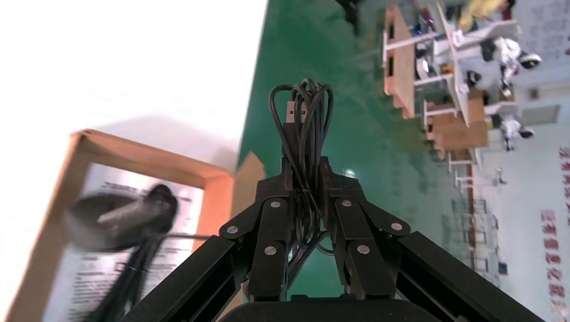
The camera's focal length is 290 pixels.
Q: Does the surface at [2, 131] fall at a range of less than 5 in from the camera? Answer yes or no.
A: no
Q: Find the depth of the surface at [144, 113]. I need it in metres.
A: 0.37 m, roughly.
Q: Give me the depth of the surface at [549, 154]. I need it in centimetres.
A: I'd say 462 cm.
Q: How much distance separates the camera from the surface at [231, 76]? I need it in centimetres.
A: About 49 cm.
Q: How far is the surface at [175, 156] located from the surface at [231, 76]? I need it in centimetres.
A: roughly 20 cm
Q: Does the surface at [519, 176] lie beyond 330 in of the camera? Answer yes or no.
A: no
